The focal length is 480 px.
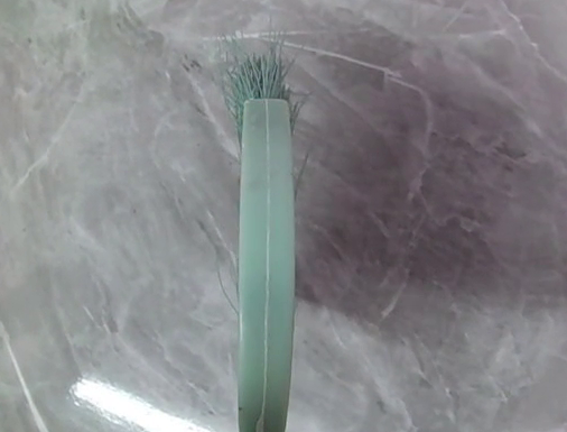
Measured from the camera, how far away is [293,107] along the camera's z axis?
0.251 meters

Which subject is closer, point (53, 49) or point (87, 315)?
point (87, 315)

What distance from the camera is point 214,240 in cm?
25.1

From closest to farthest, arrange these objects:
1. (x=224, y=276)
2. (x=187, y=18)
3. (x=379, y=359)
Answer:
(x=379, y=359), (x=224, y=276), (x=187, y=18)

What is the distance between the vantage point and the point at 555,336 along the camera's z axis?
0.688ft

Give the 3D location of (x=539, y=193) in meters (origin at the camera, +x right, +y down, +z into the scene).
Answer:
(0.134, -0.013, 0.221)

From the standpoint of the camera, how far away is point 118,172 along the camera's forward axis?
0.878 feet

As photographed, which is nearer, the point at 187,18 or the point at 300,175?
the point at 300,175

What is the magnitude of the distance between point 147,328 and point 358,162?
0.477 ft

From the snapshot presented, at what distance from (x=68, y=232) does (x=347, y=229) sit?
16.7cm

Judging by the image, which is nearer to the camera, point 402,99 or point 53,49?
point 402,99

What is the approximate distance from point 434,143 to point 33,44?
0.284m

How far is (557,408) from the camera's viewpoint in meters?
0.203

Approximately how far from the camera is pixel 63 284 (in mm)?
266

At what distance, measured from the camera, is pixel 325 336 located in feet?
0.765

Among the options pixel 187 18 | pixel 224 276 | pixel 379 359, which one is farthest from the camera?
pixel 187 18

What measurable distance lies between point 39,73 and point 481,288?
1.024 feet

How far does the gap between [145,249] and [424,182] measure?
6.10 inches

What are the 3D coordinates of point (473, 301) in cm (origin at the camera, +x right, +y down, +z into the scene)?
(9.6, 4.1, 22.1)

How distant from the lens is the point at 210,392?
241mm

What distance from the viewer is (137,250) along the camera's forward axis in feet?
0.850

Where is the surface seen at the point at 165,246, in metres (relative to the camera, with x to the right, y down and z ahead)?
(-0.065, 0.016, 0.256)
